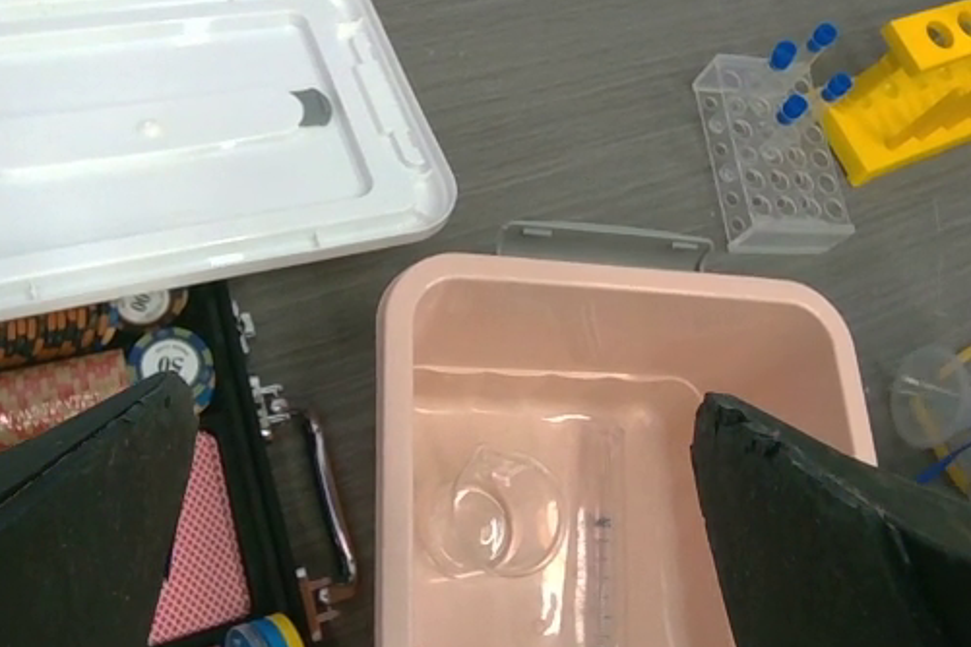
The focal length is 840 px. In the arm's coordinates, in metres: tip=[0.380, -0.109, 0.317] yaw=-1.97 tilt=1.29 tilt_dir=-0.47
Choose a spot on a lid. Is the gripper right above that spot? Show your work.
Lid: pixel (107, 140)
Spot straight below the gripper: (305, 570)
Gap right in the image ~ -0.122 m
Gap up in the image ~ 0.214 m
Image right, in the arm's axes = (cos(yaw), sin(yaw)) = (cos(-1.97), sin(-1.97)) = (-0.389, -0.921)
Image up, in the arm's axes = (-sin(yaw), cos(yaw)) = (0.921, -0.389)
Move = gap right * image right + gap up * image up = -0.122 * (-0.389, -0.921) + 0.214 * (0.921, -0.389) = (0.245, 0.029) m
Goal = tip + move = (0.380, -0.109) + (0.245, 0.029) = (0.625, -0.080) m
Distance to move = sqrt(0.245**2 + 0.029**2) = 0.247 m
Lined up (within 0.02 m)? 0.247 >= 0.02, so no
